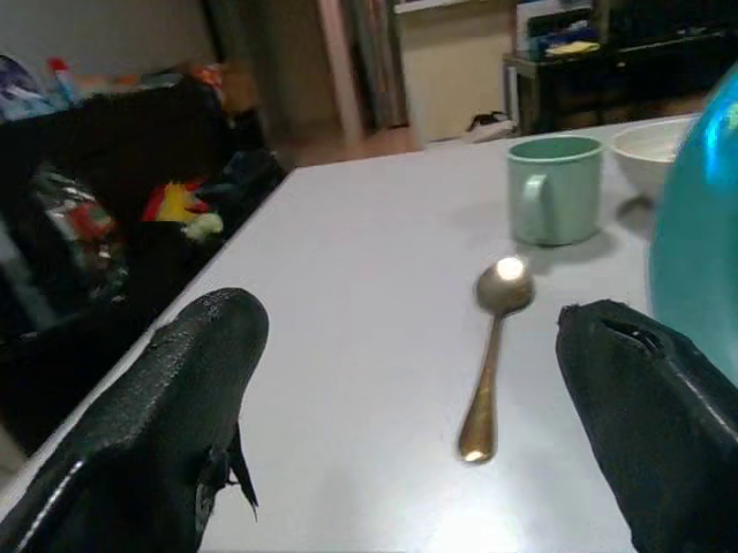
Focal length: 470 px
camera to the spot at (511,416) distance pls Roughly 25.3 cm
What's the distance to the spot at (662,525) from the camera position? Roughly 6.9 cm
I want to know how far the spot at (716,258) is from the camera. Roughly 17.7 cm
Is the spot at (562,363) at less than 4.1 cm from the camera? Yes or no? No
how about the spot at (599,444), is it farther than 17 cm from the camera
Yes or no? No
